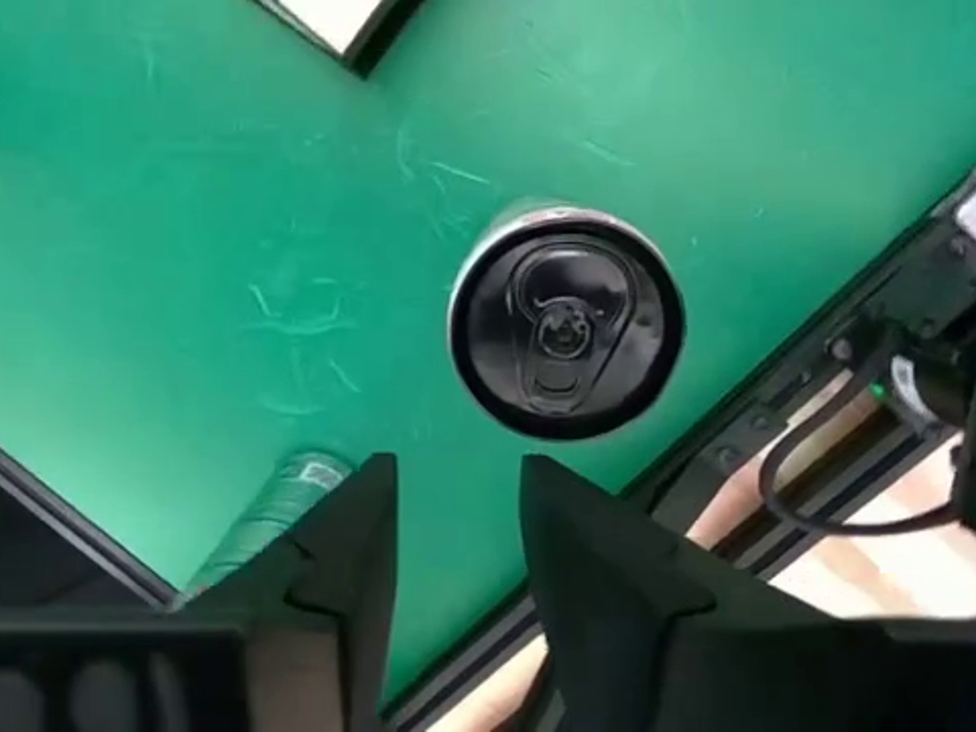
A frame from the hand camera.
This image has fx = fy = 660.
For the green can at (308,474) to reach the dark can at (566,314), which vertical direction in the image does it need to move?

up

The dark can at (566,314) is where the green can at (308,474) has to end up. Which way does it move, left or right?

right

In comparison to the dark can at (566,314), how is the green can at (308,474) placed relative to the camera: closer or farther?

farther

